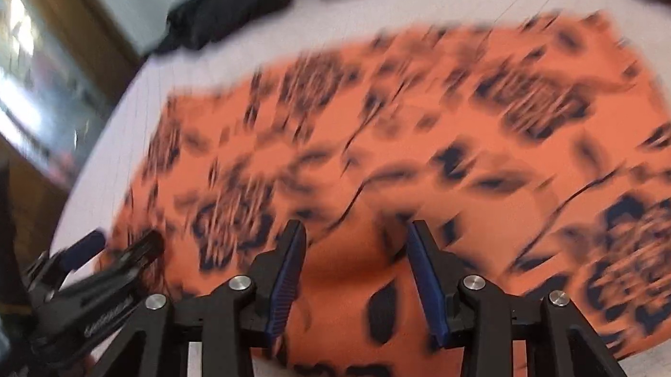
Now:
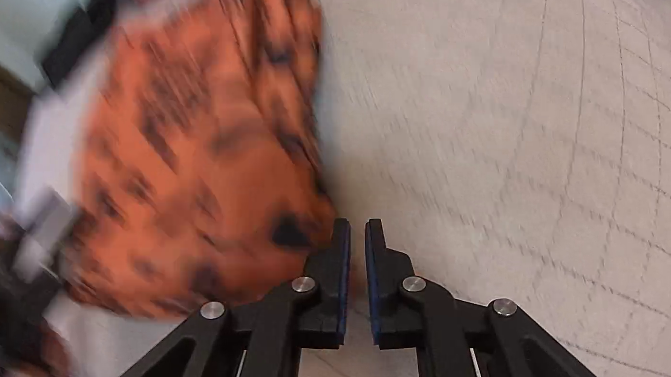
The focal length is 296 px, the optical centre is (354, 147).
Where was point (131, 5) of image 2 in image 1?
out of view
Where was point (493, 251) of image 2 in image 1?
out of view
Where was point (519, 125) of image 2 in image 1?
out of view
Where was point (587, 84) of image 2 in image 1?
out of view
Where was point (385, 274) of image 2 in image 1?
on the gripper
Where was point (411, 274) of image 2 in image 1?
on the gripper
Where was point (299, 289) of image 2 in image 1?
on the gripper
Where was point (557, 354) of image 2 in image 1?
on the gripper
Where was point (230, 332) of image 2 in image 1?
on the gripper
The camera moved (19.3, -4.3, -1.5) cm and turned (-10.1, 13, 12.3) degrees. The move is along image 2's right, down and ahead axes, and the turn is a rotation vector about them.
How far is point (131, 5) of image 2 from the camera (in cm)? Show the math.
Match in image 1: out of view, so can't triangulate
Depth by eye ≈ 39.1 cm
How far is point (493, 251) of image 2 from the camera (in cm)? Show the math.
Match in image 1: out of view, so can't triangulate
Depth by eye ≈ 12.0 cm
